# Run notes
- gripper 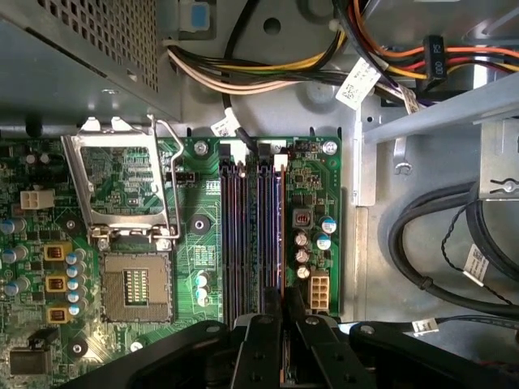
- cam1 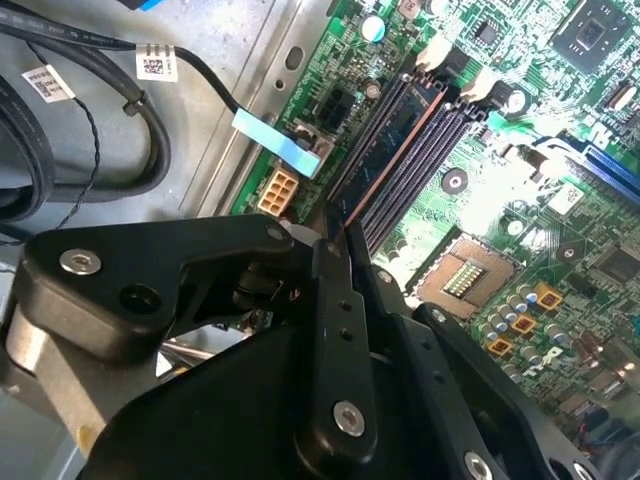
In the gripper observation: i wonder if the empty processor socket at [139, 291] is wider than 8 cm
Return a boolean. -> false
